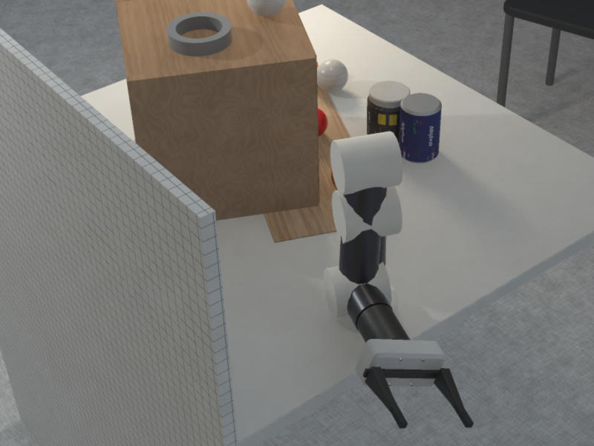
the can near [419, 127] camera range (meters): 1.90
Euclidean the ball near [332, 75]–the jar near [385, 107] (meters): 0.20
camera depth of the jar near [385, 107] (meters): 1.95
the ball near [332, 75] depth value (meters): 2.11
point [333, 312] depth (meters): 1.56
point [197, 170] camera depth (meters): 1.76
